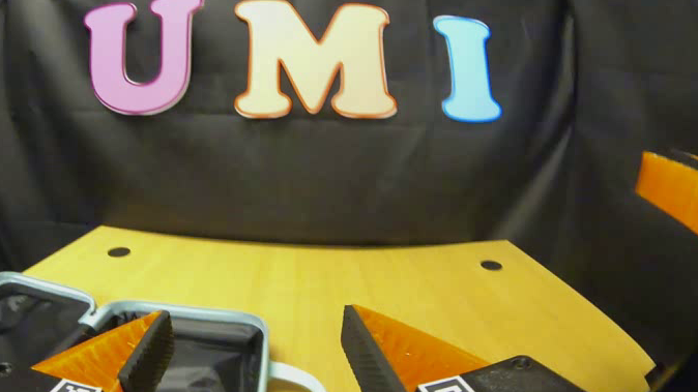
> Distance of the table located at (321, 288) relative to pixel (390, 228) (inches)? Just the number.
11
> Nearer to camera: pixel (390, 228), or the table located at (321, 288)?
table located at (321, 288)
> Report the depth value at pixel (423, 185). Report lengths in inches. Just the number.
29
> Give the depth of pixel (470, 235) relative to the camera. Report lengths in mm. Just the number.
811
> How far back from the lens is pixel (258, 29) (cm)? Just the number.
57
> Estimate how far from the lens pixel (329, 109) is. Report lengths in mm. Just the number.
654
